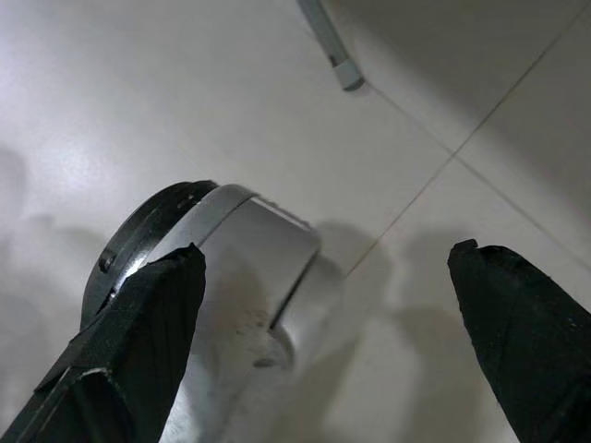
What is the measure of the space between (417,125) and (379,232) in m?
0.12

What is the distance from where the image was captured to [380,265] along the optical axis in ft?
1.21

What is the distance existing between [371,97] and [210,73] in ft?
0.57

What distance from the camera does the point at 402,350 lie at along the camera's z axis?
352mm

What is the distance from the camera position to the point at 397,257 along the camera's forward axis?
370 mm

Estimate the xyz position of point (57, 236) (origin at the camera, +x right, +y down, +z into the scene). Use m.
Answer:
(-0.232, 0.018, 0.363)

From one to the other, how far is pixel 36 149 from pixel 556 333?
0.45 metres

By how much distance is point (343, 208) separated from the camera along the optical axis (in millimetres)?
375

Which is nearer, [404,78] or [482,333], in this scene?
[482,333]

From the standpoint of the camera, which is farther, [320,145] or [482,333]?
[320,145]

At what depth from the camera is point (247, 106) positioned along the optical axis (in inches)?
15.30

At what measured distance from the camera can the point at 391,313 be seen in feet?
1.17

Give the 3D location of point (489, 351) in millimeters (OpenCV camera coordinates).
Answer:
(44, 30, 85)

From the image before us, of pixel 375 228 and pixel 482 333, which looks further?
pixel 375 228

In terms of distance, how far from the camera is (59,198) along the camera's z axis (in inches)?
14.54

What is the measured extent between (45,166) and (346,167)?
0.989ft

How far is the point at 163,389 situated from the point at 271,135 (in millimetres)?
331

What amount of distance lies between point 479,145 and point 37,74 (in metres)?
0.47

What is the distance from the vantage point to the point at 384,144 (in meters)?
0.39

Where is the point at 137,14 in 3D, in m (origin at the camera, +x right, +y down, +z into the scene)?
(-0.171, -0.219, 0.402)

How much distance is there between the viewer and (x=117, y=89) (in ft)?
1.26
